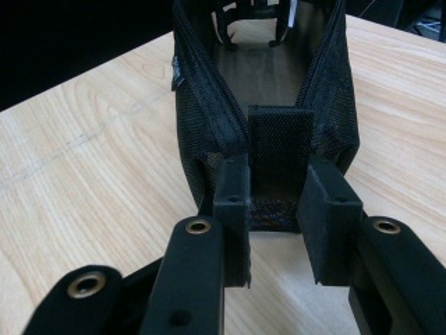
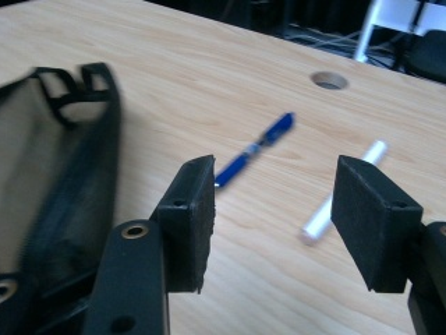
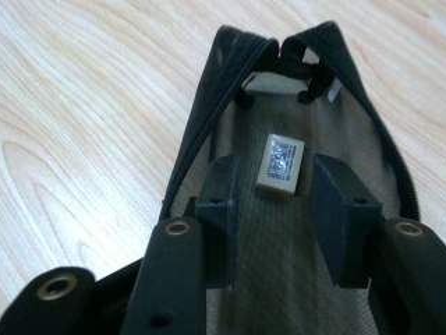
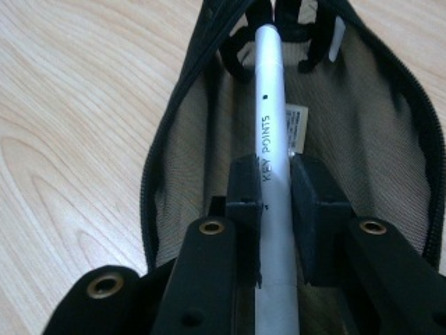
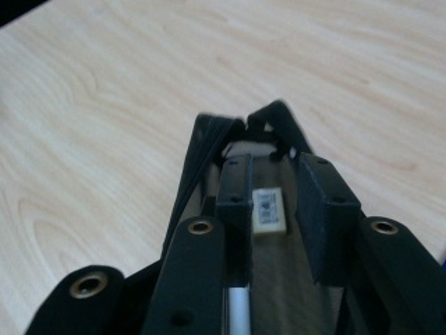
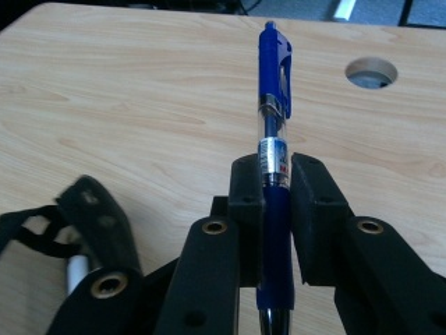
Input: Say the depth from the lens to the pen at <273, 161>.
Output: approximately 108 millimetres
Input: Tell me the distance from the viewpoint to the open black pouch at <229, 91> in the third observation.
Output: approximately 123 millimetres
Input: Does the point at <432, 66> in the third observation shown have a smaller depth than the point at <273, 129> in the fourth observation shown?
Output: nope
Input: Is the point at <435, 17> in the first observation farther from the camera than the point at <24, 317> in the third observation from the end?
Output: yep
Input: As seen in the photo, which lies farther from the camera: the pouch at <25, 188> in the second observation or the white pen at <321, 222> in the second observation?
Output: the pouch
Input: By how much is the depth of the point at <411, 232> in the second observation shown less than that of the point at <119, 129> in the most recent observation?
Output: 248 millimetres
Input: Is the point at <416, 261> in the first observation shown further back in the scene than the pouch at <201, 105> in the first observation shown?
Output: nope
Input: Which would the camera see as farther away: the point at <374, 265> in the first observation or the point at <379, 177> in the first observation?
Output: the point at <379, 177> in the first observation
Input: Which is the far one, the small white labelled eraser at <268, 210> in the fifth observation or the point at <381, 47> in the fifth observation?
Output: the point at <381, 47> in the fifth observation
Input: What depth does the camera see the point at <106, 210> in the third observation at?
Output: approximately 189 millimetres
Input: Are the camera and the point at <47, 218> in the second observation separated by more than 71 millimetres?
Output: yep
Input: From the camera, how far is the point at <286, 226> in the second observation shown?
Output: approximately 227 millimetres
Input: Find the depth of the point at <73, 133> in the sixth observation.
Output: approximately 327 millimetres
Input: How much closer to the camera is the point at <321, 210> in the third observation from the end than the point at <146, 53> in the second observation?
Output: 360 millimetres
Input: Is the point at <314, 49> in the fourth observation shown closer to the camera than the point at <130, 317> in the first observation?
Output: nope
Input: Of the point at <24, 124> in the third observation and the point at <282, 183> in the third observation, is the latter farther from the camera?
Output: nope
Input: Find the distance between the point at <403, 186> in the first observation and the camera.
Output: approximately 162 millimetres
